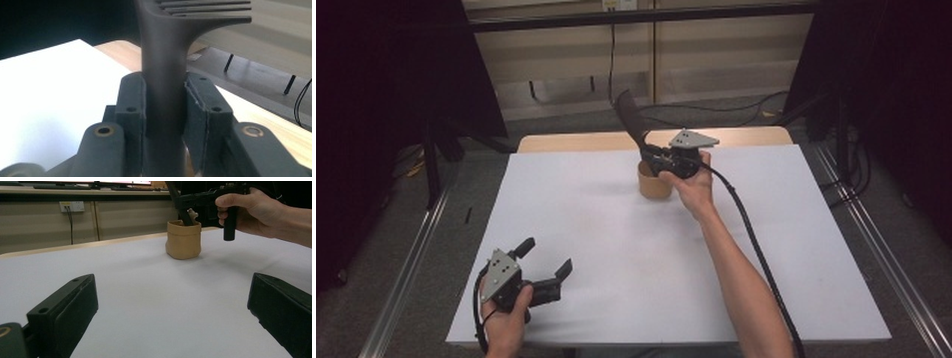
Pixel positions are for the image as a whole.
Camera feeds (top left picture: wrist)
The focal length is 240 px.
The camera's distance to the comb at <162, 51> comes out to 8.5 cm.
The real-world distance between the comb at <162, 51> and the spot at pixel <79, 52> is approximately 37.6 cm.
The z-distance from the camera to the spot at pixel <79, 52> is 43.0 cm.
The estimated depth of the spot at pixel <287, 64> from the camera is 128.5 cm.
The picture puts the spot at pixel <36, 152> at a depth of 23.1 cm.
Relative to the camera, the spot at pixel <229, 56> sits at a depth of 204.7 cm.
